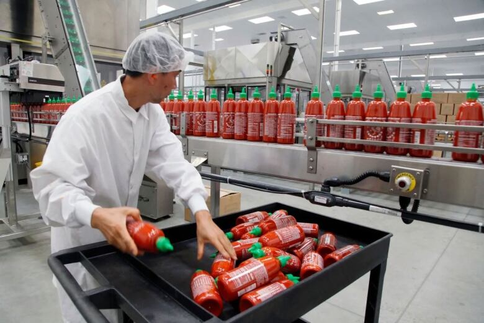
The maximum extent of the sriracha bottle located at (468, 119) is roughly 26 cm.
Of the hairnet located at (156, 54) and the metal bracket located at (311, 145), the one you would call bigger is the hairnet.
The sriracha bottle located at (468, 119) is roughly 9 cm across.
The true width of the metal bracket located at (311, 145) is 4 cm.
